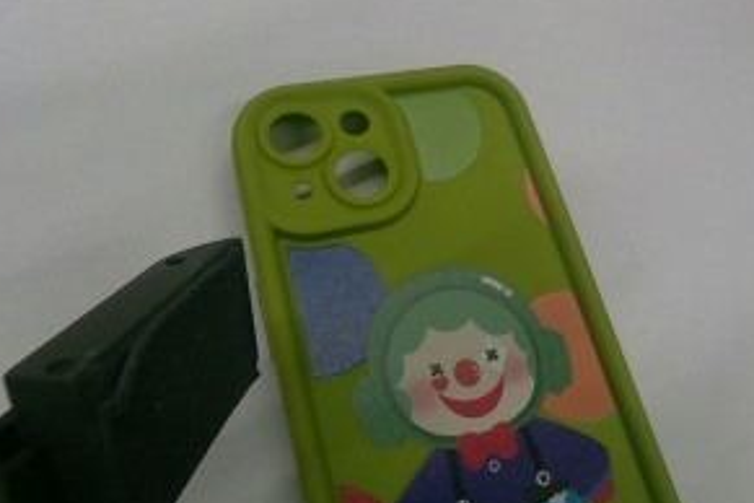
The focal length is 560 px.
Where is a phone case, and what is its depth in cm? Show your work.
Position in the image: (480, 455)
Edge pixels: (278, 372), (598, 297)
Size in the image = √((598 − 278)² + (372 − 297)²) = 329 px
True size ≈ 7.5 cm
Depth = focal length × true size / size in the image = 560 × 7.5 / 329 = 12.8 cm
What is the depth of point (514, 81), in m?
0.169
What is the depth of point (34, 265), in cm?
12.3
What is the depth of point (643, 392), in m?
0.142
